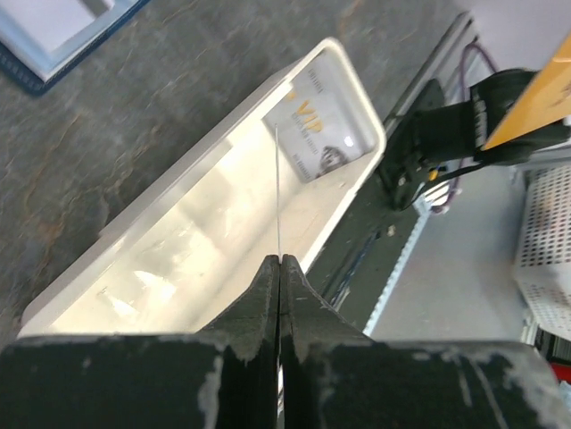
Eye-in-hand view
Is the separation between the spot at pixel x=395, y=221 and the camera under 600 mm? Yep.
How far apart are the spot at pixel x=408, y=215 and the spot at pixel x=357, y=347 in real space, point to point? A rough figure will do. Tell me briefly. About 434 mm.
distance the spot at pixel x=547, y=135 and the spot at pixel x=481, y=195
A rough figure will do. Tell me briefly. I get 271 mm.
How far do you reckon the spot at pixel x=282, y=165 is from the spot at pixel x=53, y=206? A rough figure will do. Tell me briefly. Approximately 167 mm.
